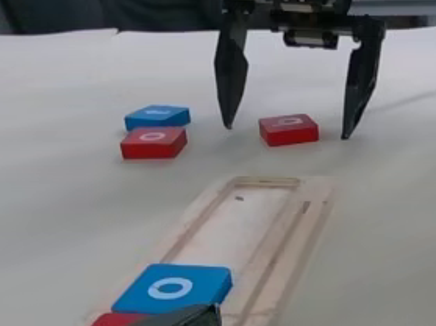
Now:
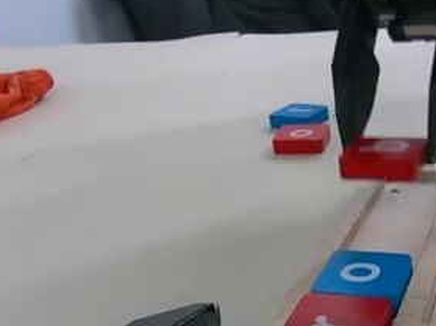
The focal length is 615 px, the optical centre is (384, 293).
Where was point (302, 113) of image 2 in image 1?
[159, 115]
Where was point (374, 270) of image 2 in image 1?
[185, 286]
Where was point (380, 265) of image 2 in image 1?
[193, 280]
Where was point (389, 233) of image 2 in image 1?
[219, 244]
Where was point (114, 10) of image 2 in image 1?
out of view
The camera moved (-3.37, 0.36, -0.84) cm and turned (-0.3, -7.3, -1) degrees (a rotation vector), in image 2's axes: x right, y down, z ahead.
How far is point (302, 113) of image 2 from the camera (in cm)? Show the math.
Same point in image 1: (159, 115)
Lens distortion: small
With the camera's turn undone = (159, 115) rotated by (0.3, 7.3, 1) degrees = (247, 115)
Disparity in x = 247 − 302 = -55 px
Pixels from centre = 247 − 384 = -137 px
Depth = (focal length × move right − pixels from centre × move ahead) / disparity = (615 × (-3.37) − (-137) × (-0.84)) / (-55) = (-2072.55 − 115.08) / (-55) = -2187.63 / (-55) = 39.8 cm
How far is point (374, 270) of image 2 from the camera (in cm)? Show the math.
Same point in image 1: (185, 286)
Lens distortion: small
With the camera's turn undone = (185, 286) rotated by (0.3, 7.3, 1) degrees = (269, 280)
Disparity in x = 269 − 374 = -105 px
Pixels from centre = 269 − 384 = -115 px
Depth = (focal length × move right − pixels from centre × move ahead) / disparity = (615 × (-3.37) − (-115) × (-0.84)) / (-105) = (-2072.55 − 96.6) / (-105) = -2169.15 / (-105) = 20.7 cm
